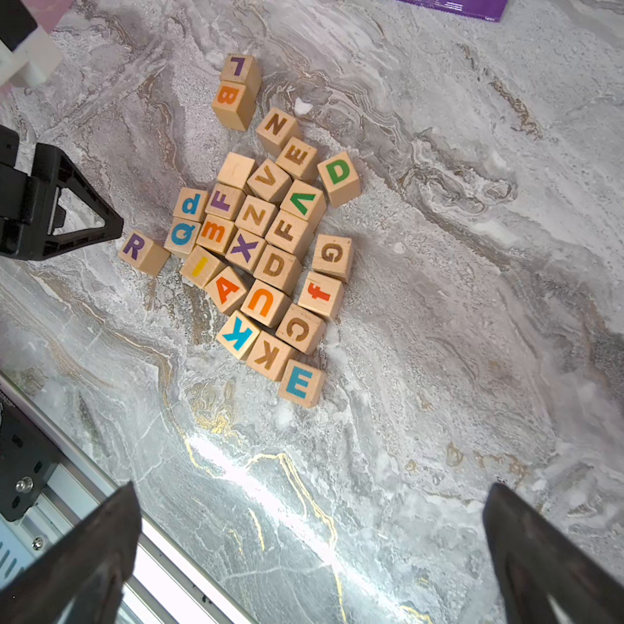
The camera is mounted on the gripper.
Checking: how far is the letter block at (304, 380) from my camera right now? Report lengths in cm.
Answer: 27.9
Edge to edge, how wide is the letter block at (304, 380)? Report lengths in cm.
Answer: 3.3
